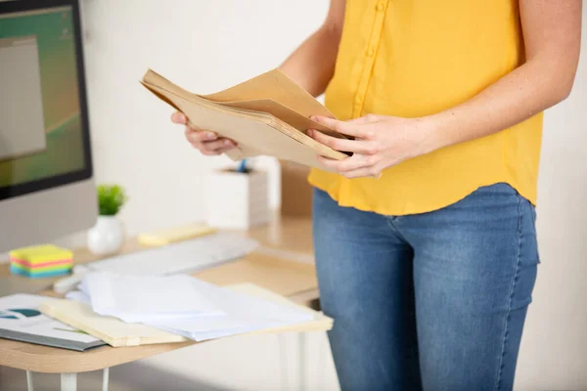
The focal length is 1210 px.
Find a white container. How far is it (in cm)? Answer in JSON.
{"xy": [237, 199], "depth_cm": 216.3}
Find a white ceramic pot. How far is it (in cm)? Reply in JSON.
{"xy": [106, 236], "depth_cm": 199.3}
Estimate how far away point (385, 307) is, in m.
1.66
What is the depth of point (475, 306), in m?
1.53
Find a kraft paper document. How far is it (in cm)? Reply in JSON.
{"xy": [254, 116], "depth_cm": 143.1}
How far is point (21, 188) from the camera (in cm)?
176.0
